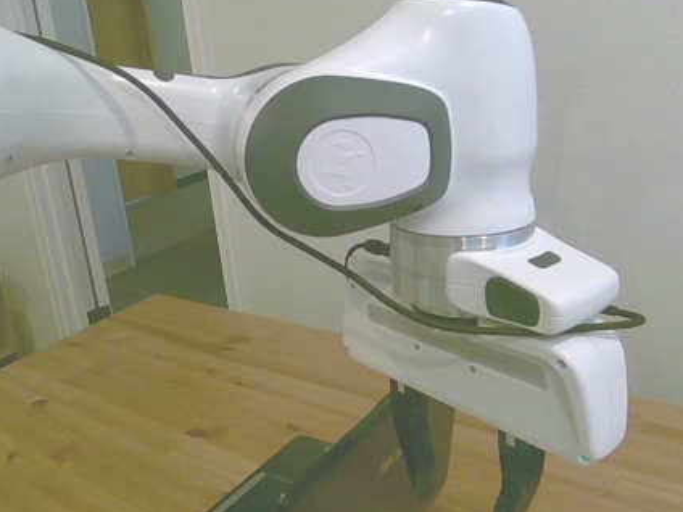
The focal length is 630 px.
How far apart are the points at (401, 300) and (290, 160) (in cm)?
15.7
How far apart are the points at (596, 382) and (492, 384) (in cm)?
6.5
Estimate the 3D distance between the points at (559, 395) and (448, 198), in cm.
12.0
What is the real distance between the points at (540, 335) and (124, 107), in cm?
28.2
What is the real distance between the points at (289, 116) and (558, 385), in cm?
20.3
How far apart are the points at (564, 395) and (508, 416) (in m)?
0.04
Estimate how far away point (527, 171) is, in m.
0.36
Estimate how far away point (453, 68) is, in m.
0.33
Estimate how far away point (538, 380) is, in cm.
34.9
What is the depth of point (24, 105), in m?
0.35
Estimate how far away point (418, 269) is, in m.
0.37
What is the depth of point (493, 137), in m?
0.34
